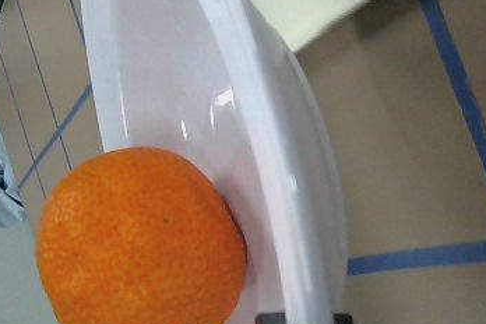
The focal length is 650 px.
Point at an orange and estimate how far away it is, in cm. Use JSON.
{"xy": [138, 245], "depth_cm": 17.0}
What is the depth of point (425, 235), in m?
0.317
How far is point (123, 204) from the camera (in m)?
0.174
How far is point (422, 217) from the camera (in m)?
0.316
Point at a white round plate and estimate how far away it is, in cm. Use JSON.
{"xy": [194, 78], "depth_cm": 22.3}
